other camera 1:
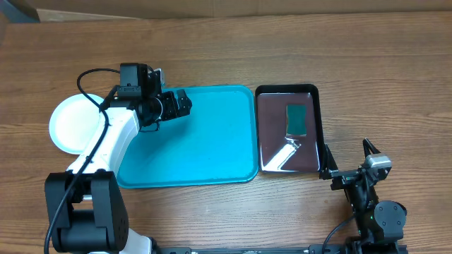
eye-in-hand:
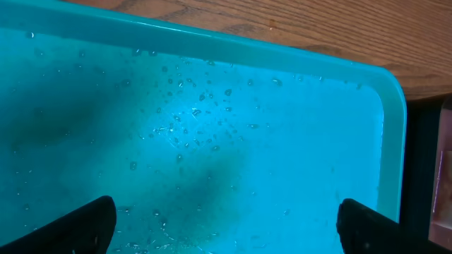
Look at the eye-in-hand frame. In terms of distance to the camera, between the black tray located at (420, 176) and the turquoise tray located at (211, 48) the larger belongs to the black tray.
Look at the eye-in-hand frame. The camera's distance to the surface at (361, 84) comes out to 230 millimetres.
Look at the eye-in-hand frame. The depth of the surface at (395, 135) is 240 millimetres.
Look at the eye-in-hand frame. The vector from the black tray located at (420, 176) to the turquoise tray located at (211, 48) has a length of 238 millimetres.
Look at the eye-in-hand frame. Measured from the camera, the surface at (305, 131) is 208 millimetres away.
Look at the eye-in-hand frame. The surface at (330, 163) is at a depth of 221 millimetres.
